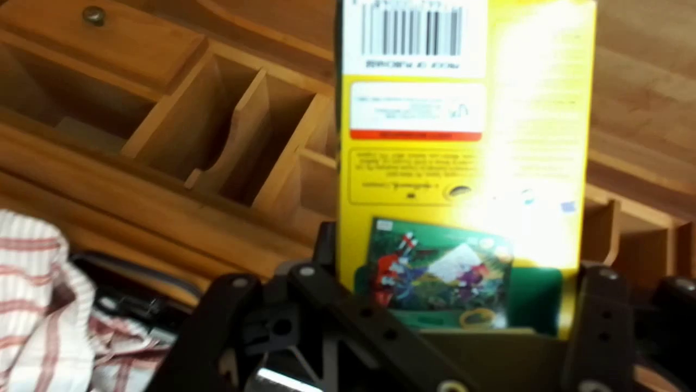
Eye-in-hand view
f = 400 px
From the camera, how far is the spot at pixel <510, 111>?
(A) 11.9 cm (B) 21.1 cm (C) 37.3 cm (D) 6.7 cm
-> A
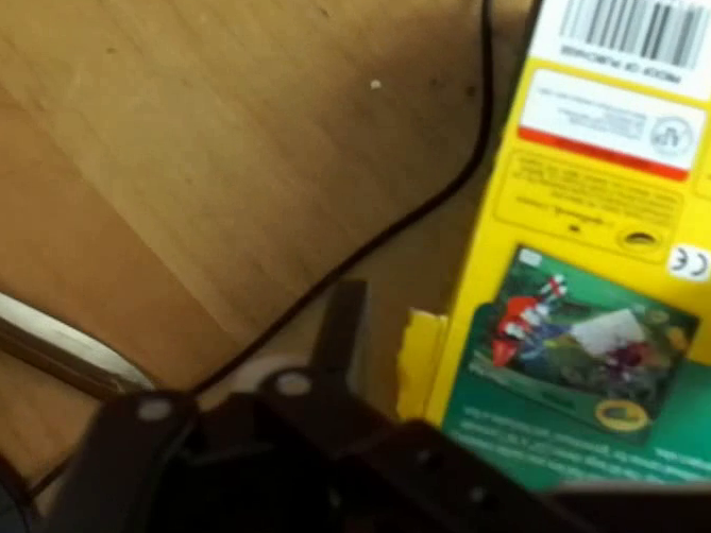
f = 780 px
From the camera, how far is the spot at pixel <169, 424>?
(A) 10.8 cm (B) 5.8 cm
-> A
